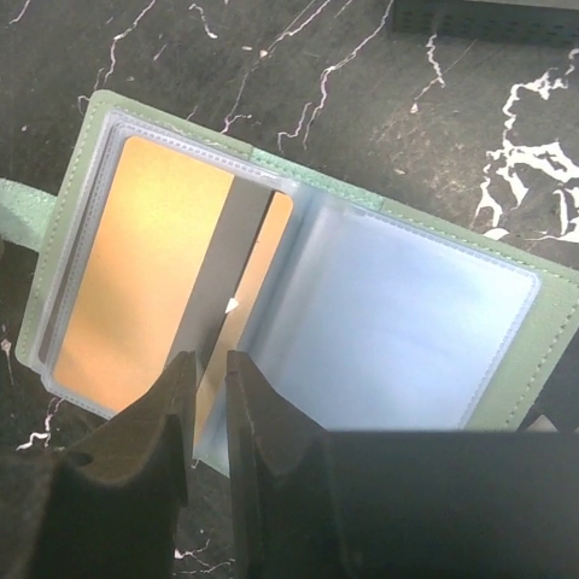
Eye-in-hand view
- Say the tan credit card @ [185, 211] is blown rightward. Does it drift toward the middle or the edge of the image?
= the middle
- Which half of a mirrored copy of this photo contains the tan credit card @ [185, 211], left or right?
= right
